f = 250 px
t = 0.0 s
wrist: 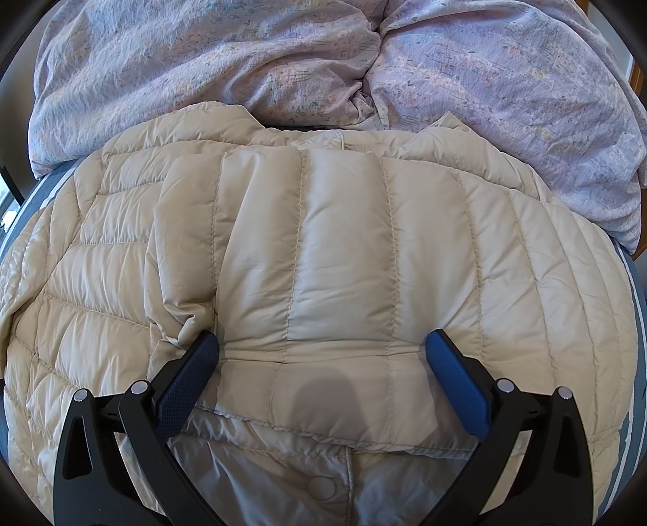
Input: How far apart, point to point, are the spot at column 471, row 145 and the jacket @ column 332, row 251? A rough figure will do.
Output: The jacket @ column 332, row 251 lies at a distance from the spot at column 471, row 145 of about 16 centimetres.
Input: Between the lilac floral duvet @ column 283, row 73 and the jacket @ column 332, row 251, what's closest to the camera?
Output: Comparing how far the lilac floral duvet @ column 283, row 73 and the jacket @ column 332, row 251 are from the camera, the nearer is the jacket.
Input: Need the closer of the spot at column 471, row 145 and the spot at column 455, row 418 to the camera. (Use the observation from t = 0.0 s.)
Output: Looking at the spot at column 471, row 145 and the spot at column 455, row 418, what sits nearer the lens is the spot at column 455, row 418.
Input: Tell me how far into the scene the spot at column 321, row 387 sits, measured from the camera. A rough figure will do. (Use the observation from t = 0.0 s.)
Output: The spot at column 321, row 387 appears at a camera distance of 9 centimetres.
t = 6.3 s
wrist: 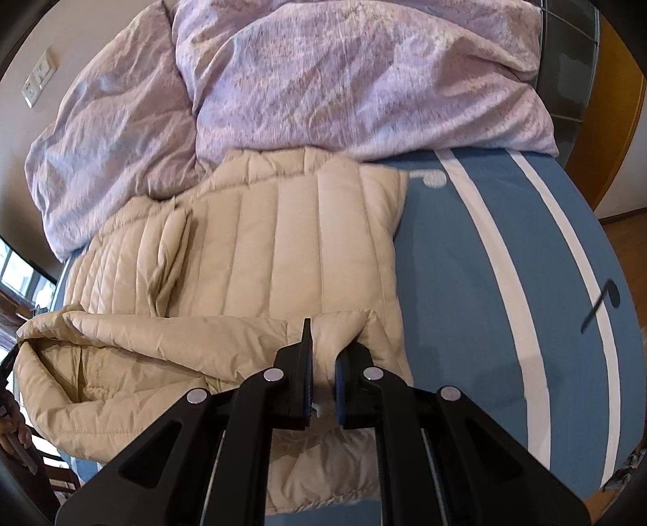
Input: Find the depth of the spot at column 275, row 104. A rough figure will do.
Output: The spot at column 275, row 104 has a depth from the camera of 26 centimetres.
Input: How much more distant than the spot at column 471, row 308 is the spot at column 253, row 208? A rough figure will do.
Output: The difference in camera distance, the spot at column 253, row 208 minus the spot at column 471, row 308, is 8 centimetres.
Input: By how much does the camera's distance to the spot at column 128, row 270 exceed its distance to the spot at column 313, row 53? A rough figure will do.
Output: The camera's distance to the spot at column 128, row 270 is greater than its distance to the spot at column 313, row 53 by 3 centimetres.
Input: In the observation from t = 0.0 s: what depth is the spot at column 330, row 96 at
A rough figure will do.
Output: Measured from the camera, the spot at column 330, row 96 is 19 centimetres away.
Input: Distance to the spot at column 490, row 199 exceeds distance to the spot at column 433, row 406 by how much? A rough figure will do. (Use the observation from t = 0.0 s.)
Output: Behind the spot at column 433, row 406, at a greater camera distance, sits the spot at column 490, row 199, by 5 centimetres.
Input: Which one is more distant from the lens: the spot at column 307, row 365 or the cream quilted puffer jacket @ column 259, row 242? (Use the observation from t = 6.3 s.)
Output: Given the spot at column 307, row 365 and the cream quilted puffer jacket @ column 259, row 242, the farther one from the lens is the cream quilted puffer jacket @ column 259, row 242.
